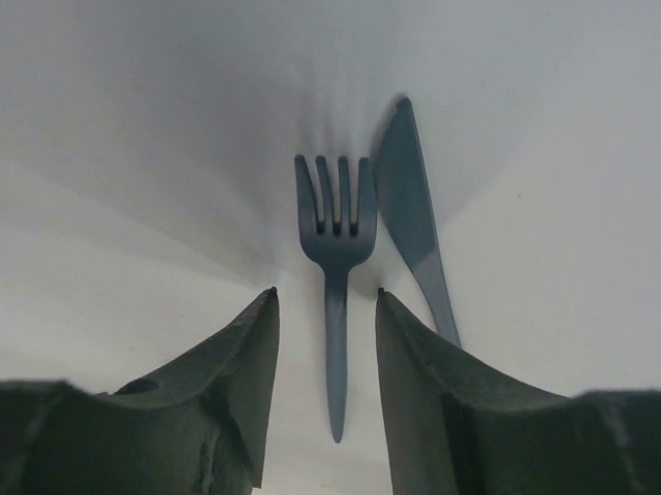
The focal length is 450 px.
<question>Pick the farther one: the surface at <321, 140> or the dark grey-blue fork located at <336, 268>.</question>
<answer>Between the surface at <321, 140> and the dark grey-blue fork located at <336, 268>, the object deeper in the scene is the dark grey-blue fork located at <336, 268>.</answer>
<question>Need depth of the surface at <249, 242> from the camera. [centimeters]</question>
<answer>Looking through the camera, the surface at <249, 242> is about 14 centimetres away.</answer>
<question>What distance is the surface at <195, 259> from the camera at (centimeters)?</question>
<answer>The depth of the surface at <195, 259> is 15 centimetres.</answer>
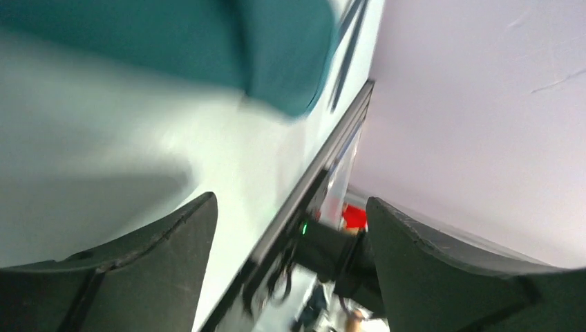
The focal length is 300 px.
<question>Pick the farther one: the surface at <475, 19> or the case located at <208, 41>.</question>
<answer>Between the surface at <475, 19> and the case located at <208, 41>, the object deeper in the scene is the surface at <475, 19>.</answer>
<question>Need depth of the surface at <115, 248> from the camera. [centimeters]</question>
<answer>Looking through the camera, the surface at <115, 248> is about 8 centimetres away.</answer>
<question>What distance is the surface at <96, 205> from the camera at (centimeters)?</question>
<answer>The depth of the surface at <96, 205> is 10 centimetres.</answer>
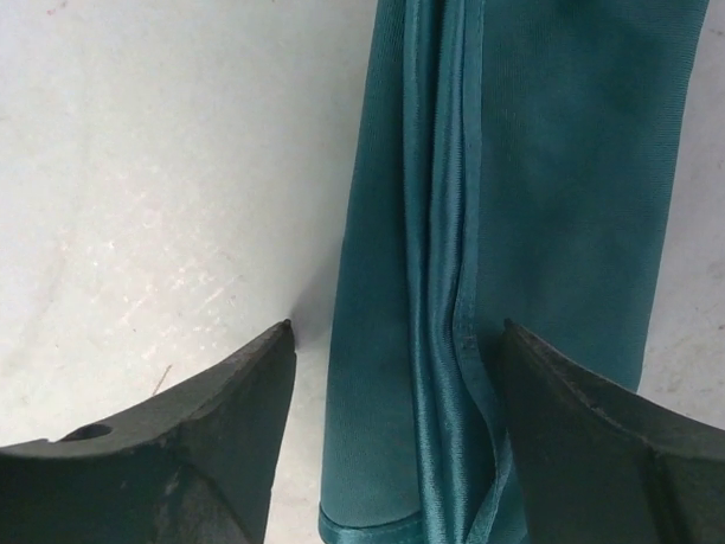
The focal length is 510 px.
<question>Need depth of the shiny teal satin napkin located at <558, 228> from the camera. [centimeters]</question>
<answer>Looking through the camera, the shiny teal satin napkin located at <558, 228> is about 15 centimetres away.</answer>
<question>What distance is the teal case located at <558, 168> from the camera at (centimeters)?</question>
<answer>The depth of the teal case located at <558, 168> is 14 centimetres.</answer>
